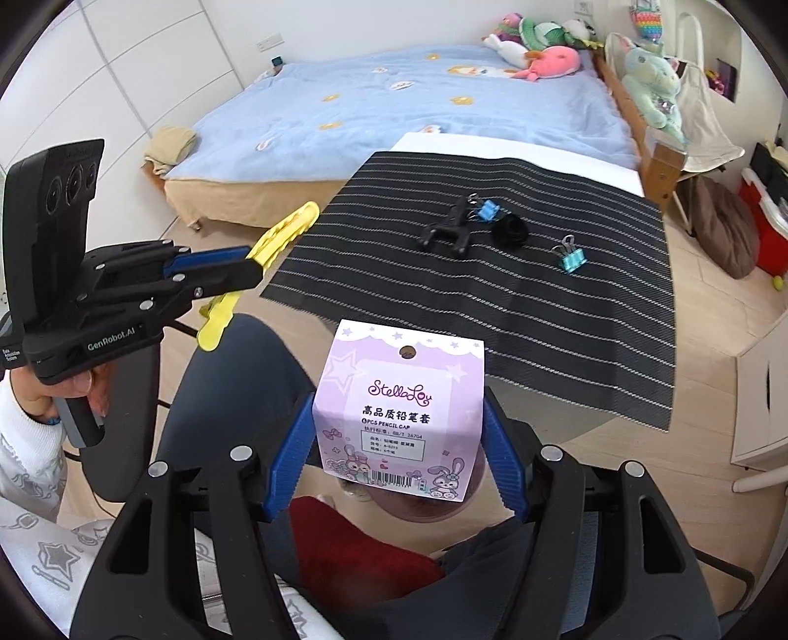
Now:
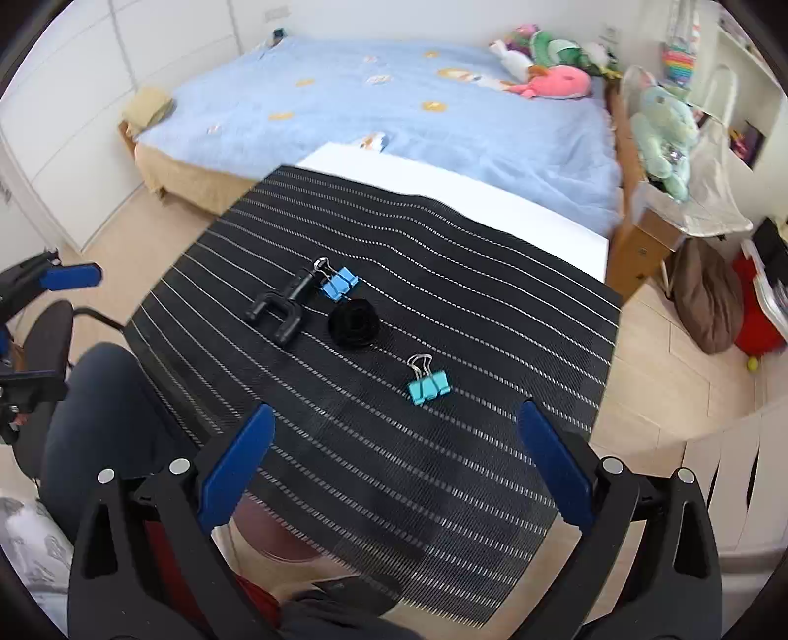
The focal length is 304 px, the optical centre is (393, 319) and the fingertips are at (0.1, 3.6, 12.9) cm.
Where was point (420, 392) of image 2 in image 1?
[570, 264]
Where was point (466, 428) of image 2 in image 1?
[605, 282]
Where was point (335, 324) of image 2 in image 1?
[499, 233]
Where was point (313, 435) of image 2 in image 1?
[508, 308]
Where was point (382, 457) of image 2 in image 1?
[561, 310]
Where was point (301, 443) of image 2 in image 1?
[501, 316]
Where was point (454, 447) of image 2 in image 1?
[602, 294]
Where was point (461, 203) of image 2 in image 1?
[536, 160]
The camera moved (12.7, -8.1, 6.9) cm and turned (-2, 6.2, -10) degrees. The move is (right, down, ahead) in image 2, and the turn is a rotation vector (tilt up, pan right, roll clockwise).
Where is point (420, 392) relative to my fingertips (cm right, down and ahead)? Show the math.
In image 1: (570, 264)
Lens distortion: too large to triangulate
Depth: about 19.2 cm
Right of the camera = (x - centre x) * depth / focal length = (420 - 393) * 19.2 / 304 = 1.7 cm
Down from the camera = (y - centre y) * depth / focal length = (392 - 319) * 19.2 / 304 = 4.6 cm
Offset = (right, down, depth) - fingertips = (1.7, 4.6, 19.2) - (0.1, 3.6, 12.9) = (1.6, 1.0, 6.3) cm
Between the fingers? no
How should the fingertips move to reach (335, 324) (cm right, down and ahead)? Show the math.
In image 1: (499, 233)
Lens distortion: too large to triangulate
Depth: about 21.1 cm
Right of the camera = (x - centre x) * depth / focal length = (335 - 393) * 21.1 / 304 = -4.0 cm
Down from the camera = (y - centre y) * depth / focal length = (324 - 319) * 21.1 / 304 = 0.3 cm
Offset = (right, down, depth) - fingertips = (-4.0, 0.3, 21.1) - (0.1, 3.6, 12.9) = (-4.1, -3.3, 8.2) cm
Between the fingers? no
